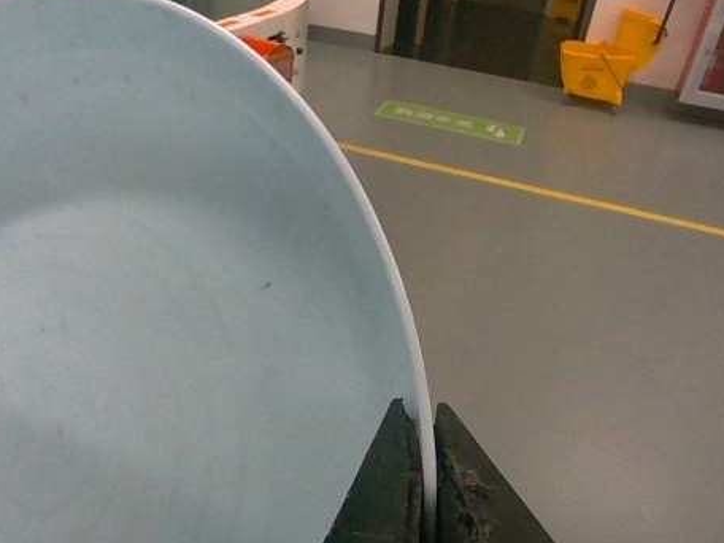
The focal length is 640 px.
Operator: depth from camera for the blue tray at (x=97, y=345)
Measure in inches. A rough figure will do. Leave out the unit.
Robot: 5
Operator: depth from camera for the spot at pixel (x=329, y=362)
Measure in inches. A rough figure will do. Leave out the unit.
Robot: 4
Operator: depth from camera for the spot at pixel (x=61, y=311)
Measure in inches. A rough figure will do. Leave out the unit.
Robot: 6
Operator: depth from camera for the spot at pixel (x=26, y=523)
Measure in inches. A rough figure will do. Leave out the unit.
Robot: 5
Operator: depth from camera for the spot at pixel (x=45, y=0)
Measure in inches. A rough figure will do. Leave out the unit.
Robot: 5
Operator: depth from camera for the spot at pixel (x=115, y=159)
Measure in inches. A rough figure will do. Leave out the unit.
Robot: 5
